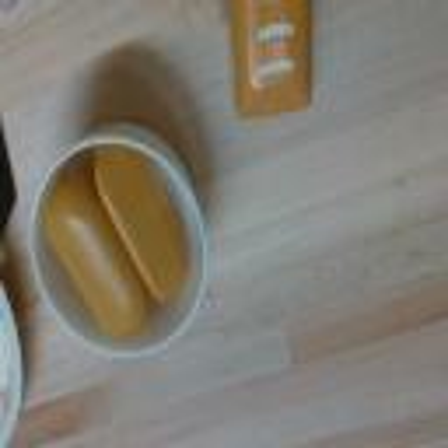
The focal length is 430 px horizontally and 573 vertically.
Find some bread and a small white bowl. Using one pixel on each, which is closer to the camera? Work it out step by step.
Bread: pixel (271, 54), depth ≈ 24.7 cm
Small white bowl: pixel (190, 264), depth ≈ 29.6 cm
Compare the depths: 24.7 < 29.6
Closer: bread
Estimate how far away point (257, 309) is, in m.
0.349
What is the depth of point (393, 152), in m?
0.299
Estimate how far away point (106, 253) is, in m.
0.274
